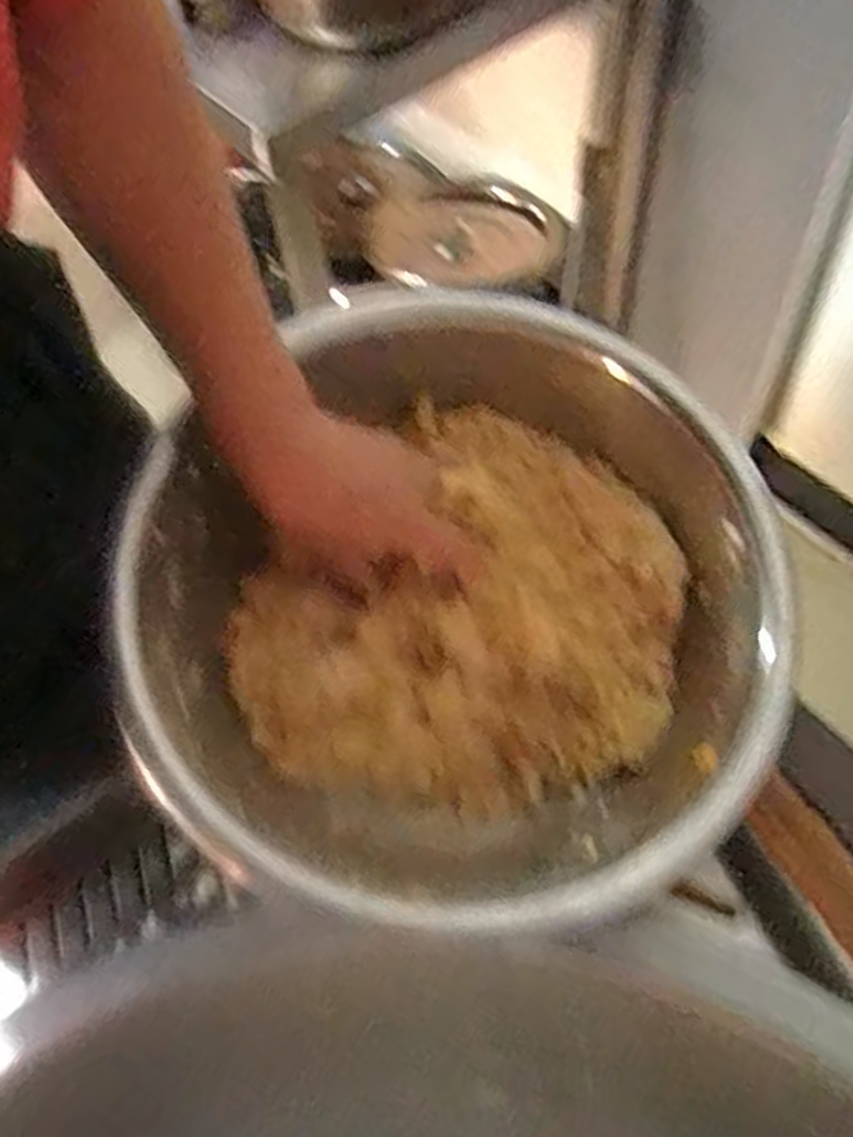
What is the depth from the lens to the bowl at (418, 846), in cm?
54.6
